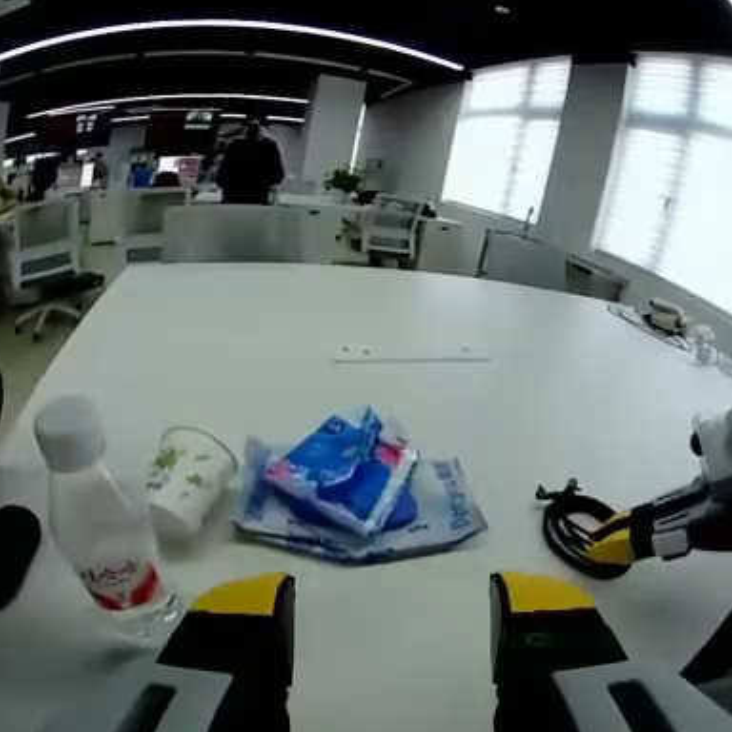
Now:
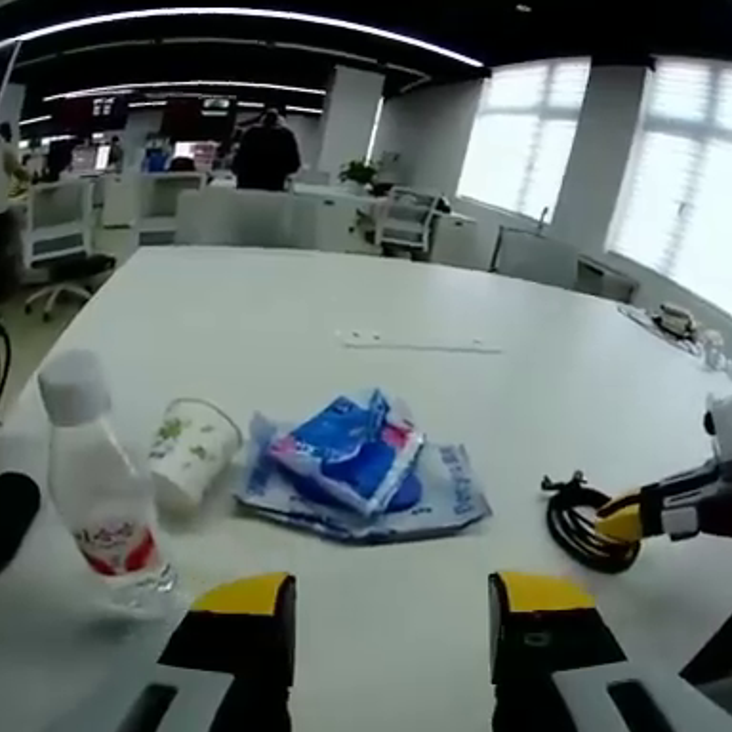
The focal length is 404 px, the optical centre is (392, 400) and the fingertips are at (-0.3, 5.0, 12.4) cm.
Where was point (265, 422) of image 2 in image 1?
[260, 445]
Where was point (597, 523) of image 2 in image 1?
[592, 530]
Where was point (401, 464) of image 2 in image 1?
[396, 481]
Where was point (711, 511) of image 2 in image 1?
[701, 531]
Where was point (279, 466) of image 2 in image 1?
[275, 489]
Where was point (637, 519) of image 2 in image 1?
[628, 544]
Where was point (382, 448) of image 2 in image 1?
[376, 467]
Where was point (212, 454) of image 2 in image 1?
[208, 482]
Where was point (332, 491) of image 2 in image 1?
[328, 514]
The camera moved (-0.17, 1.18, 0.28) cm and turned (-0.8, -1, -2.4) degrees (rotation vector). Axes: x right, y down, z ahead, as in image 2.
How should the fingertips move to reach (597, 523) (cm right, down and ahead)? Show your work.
Same point in image 1: (592, 530)
Lens distortion: too large to triangulate
Depth ≈ 31.3 cm
Right of the camera ≈ 18.2 cm
Down from the camera ≈ 10.9 cm
Offset = (right, down, depth) − fingertips = (18.2, 10.9, 31.3) − (-0.3, 5.0, 12.4) = (18.5, 5.9, 18.9) cm
If I closed now, would that point be between the fingertips? no
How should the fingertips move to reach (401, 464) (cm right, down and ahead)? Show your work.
Same point in image 1: (396, 481)
Lens distortion: too large to triangulate
Depth ≈ 36.6 cm
Right of the camera = (x − centre x) × depth ÷ focal length = (401 − 392) × 36.6 ÷ 404 = 0.8 cm
Down from the camera = (y − centre y) × depth ÷ focal length = (464 − 400) × 36.6 ÷ 404 = 5.8 cm
Offset = (right, down, depth) − fingertips = (0.8, 5.8, 36.6) − (-0.3, 5.0, 12.4) = (1.1, 0.8, 24.2) cm
If I closed now, would that point be between the fingertips? no
